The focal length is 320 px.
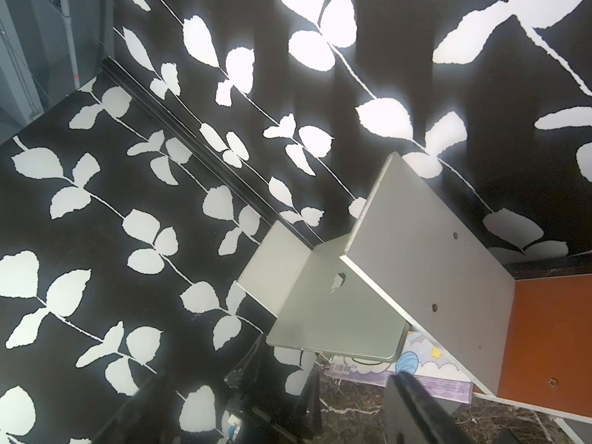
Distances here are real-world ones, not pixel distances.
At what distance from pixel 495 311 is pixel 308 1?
459 millimetres

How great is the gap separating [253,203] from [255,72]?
1.349 ft

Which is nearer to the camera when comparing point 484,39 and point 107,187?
point 484,39

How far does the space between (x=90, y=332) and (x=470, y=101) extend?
2.737ft

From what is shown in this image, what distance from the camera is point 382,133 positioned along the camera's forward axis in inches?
22.05

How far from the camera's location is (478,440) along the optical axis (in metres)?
0.48

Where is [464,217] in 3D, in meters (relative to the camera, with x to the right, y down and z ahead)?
(0.315, -0.010, 0.619)

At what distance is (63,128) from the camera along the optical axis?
0.73 m

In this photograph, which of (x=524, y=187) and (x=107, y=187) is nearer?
(x=524, y=187)

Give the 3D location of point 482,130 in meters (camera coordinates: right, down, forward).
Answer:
(0.270, -0.126, 0.475)

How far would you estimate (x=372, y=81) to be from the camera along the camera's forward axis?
49.5cm

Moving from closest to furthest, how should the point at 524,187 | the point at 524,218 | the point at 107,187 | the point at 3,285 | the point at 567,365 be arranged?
1. the point at 567,365
2. the point at 524,187
3. the point at 524,218
4. the point at 3,285
5. the point at 107,187

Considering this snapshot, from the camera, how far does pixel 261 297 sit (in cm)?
58.6

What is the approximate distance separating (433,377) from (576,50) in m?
0.40

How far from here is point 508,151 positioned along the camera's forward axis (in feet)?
1.58

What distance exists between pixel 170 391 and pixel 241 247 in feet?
2.73

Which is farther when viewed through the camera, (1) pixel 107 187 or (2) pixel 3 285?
(1) pixel 107 187

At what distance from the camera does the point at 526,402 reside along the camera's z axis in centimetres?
34.9

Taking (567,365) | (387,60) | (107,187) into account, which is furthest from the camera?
(107,187)

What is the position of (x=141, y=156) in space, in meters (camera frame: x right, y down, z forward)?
(-0.415, -0.165, 0.812)

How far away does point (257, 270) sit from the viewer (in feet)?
1.95

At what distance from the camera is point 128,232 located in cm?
76.2

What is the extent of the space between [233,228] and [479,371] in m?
0.68
